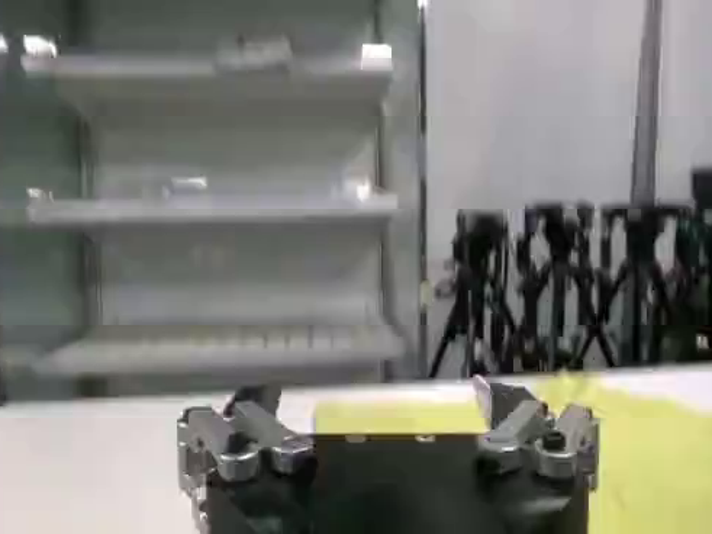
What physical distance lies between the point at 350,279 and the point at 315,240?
0.172 metres

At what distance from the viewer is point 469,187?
1814 mm

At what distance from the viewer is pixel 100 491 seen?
0.473m

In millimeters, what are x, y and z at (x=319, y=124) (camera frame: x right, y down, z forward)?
(-119, -468, 1575)

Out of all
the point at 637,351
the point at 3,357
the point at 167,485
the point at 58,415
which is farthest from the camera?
the point at 637,351

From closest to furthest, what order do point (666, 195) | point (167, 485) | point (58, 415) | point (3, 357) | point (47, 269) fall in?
1. point (167, 485)
2. point (58, 415)
3. point (3, 357)
4. point (47, 269)
5. point (666, 195)

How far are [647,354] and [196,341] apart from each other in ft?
4.192

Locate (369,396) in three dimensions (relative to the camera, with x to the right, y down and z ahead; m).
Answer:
(0.020, 0.195, 0.716)

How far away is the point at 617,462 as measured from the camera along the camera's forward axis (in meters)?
0.506

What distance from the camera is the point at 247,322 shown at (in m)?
1.447

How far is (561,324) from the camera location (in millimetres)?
1444

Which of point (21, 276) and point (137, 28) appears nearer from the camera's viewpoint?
point (21, 276)

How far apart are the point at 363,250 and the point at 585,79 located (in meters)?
1.121

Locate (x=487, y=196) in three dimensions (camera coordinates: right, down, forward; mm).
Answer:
(503, -268, 1832)

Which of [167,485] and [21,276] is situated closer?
[167,485]

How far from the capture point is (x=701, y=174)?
1.903 metres

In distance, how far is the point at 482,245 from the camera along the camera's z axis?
135.0 centimetres

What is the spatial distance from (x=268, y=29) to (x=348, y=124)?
0.391 metres

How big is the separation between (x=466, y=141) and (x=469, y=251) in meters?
0.588

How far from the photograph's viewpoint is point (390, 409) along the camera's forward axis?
2.180 ft

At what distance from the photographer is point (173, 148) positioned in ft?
4.941

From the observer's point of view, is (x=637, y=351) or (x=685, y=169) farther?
(x=685, y=169)

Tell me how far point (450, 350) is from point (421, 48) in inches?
36.09
